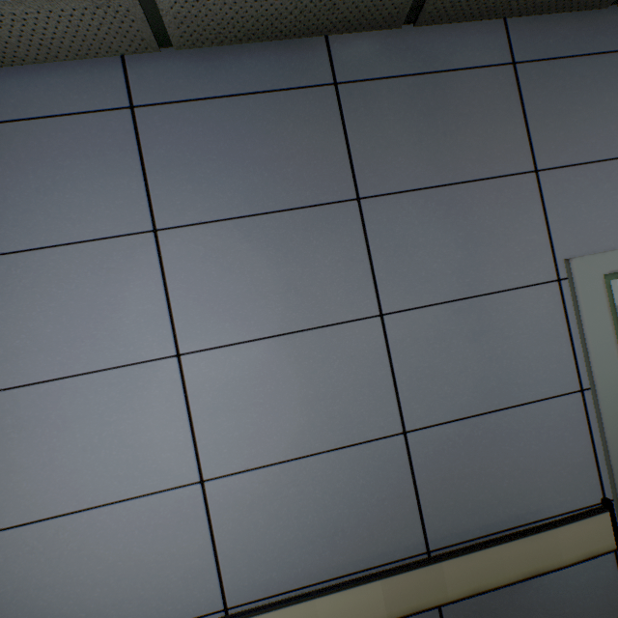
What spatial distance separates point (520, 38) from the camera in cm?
138

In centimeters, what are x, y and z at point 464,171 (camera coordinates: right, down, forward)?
(67, -59, 133)

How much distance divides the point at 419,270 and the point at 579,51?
1273 mm

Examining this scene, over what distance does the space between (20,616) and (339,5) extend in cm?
251

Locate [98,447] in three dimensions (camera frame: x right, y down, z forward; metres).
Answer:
(-0.78, 0.51, 1.14)

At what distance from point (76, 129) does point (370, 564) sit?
80.1 inches

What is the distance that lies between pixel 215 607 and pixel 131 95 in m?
1.98

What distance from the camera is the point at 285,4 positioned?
1124mm

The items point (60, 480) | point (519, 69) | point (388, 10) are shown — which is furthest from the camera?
point (519, 69)

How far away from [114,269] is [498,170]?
64.3 inches

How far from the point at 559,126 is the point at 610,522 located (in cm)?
171

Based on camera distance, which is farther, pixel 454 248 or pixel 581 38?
pixel 581 38

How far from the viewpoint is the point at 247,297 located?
121 cm

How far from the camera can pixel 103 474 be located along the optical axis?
114 cm

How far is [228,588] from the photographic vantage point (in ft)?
3.84

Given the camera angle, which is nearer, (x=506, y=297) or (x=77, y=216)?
(x=77, y=216)

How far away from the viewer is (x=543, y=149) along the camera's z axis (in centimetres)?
137

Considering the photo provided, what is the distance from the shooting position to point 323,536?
121 centimetres

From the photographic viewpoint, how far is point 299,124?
4.14 feet

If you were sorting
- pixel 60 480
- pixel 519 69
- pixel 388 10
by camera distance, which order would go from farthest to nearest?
pixel 519 69, pixel 388 10, pixel 60 480

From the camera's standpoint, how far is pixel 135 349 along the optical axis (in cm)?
117

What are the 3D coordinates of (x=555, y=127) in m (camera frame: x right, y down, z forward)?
(1.10, -0.81, 1.38)
